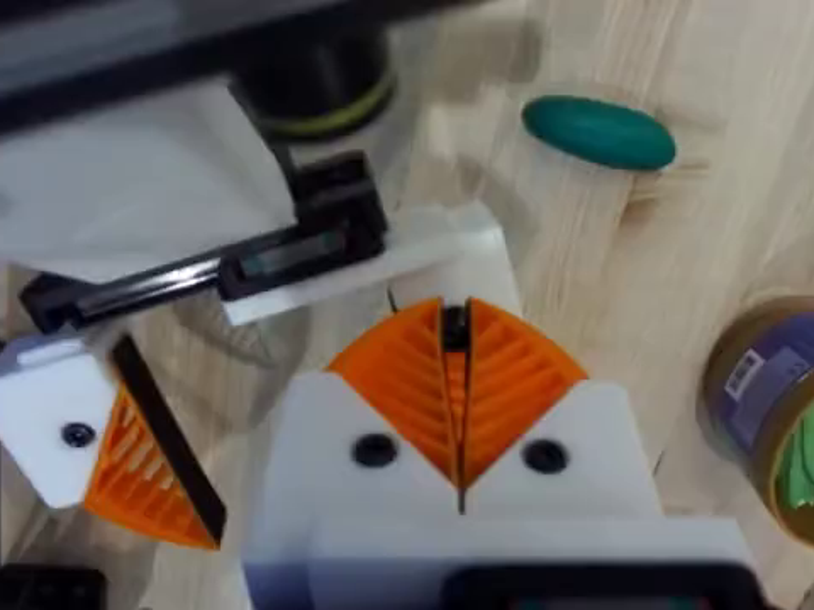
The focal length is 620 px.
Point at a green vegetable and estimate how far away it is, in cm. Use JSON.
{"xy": [599, 131], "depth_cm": 33.7}
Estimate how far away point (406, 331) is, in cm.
19.0
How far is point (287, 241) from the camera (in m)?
0.17
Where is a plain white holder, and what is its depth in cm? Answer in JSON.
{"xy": [446, 255], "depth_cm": 19.1}
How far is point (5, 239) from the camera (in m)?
0.12
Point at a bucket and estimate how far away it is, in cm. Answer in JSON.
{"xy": [811, 422], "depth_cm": 35.9}
